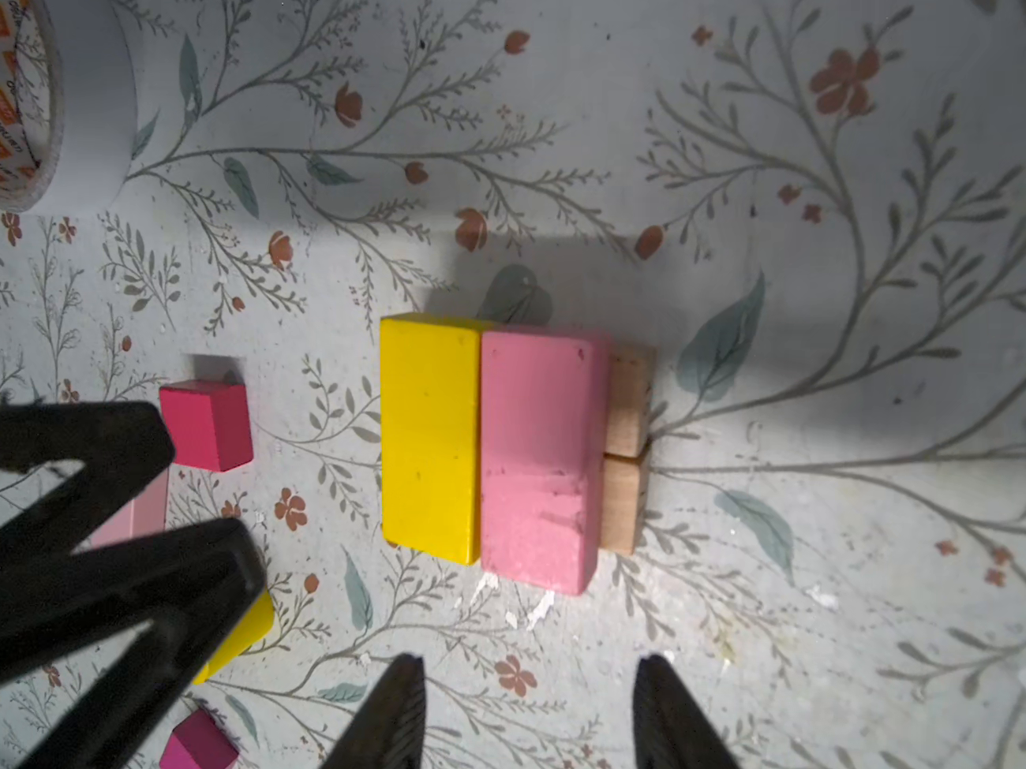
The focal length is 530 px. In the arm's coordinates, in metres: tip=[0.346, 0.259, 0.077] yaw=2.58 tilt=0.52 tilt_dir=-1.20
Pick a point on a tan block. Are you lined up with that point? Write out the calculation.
Tan block: pixel (633, 361)
Going straight down, the gripper lands at: (591, 579)
Error right in the image ≈ 0.005 m
Error up in the image ≈ 0.048 m
Image right, in the arm's axes = (cos(yaw), sin(yaw)) = (cos(2.58), sin(2.58)) = (-0.846, 0.533)
Image up, in the arm's axes = (-sin(yaw), cos(yaw)) = (-0.533, -0.846)
Move = error right × image right + error up × image up = 0.005 × (-0.846, 0.533) + 0.048 × (-0.533, -0.846) = (-0.030, -0.038) m
New position = tip + move = (0.346, 0.259) + (-0.030, -0.038) = (0.316, 0.221) m
Distance to move = √((-0.030)² + (-0.038)²) = 0.048 m
Lined up (within 0.02 m)? 0.048 ≥ 0.02, so no
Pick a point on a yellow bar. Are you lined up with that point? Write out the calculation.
Yellow bar: pixel (428, 348)
Going straight down, the gripper lands at: (591, 579)
Error right in the image ≈ -0.044 m
Error up in the image ≈ 0.051 m
Image right, in the arm's axes = (cos(yaw), sin(yaw)) = (cos(2.58), sin(2.58)) = (-0.846, 0.533)
Image up, in the arm's axes = (-sin(yaw), cos(yaw)) = (-0.533, -0.846)
Move = error right × image right + error up × image up = -0.044 × (-0.846, 0.533) + 0.051 × (-0.533, -0.846) = (0.010, -0.067) m
New position = tip + move = (0.346, 0.259) + (0.010, -0.067) = (0.356, 0.192) m
Distance to move = √(0.010² + (-0.067)²) = 0.068 m
Lined up (within 0.02 m)? 0.068 ≥ 0.02, so no
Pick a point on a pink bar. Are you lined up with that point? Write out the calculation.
Pink bar: pixel (544, 384)
Going straight down, the gripper lands at: (591, 579)
Error right in the image ≈ -0.012 m
Error up in the image ≈ 0.044 m
Image right, in the arm's axes = (cos(yaw), sin(yaw)) = (cos(2.58), sin(2.58)) = (-0.846, 0.533)
Image up, in the arm's axes = (-sin(yaw), cos(yaw)) = (-0.533, -0.846)
Move = error right × image right + error up × image up = -0.012 × (-0.846, 0.533) + 0.044 × (-0.533, -0.846) = (-0.013, -0.044) m
New position = tip + move = (0.346, 0.259) + (-0.013, -0.044) = (0.333, 0.215) m
Distance to move = √((-0.013)² + (-0.044)²) = 0.046 m
Lined up (within 0.02 m)? 0.046 ≥ 0.02, so no
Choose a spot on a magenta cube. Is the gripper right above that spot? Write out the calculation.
Magenta cube: pixel (207, 417)
Going straight down, the gripper lands at: (591, 579)
Error right in the image ≈ -0.153 m
Error up in the image ≈ 0.020 m
Image right, in the arm's axes = (cos(yaw), sin(yaw)) = (cos(2.58), sin(2.58)) = (-0.846, 0.533)
Image up, in the arm's axes = (-sin(yaw), cos(yaw)) = (-0.533, -0.846)
Move = error right × image right + error up × image up = -0.153 × (-0.846, 0.533) + 0.020 × (-0.533, -0.846) = (0.119, -0.098) m
New position = tip + move = (0.346, 0.259) + (0.119, -0.098) = (0.465, 0.161) m
Distance to move = √(0.119² + (-0.098)²) = 0.154 m
Lined up (within 0.02 m)? 0.154 ≥ 0.02, so no
